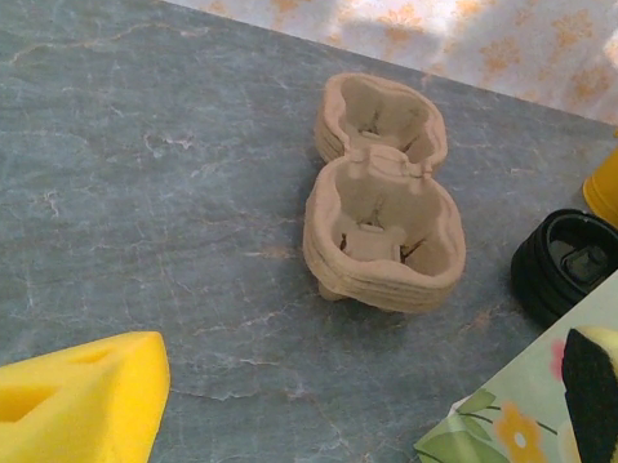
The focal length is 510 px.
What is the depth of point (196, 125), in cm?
43.6
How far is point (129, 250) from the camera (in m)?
0.33
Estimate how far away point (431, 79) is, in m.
0.63
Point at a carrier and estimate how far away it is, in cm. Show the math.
Pixel: (383, 204)
Endpoints: (314, 184), (454, 202)
Size in pixels = sqrt((454 - 314)^2 + (202 - 184)^2) = 141 px
Actual size ≈ 10.3 cm
Distance = focal length * actual size / size in pixels = 510 * 10.3 / 141 = 37.3 cm
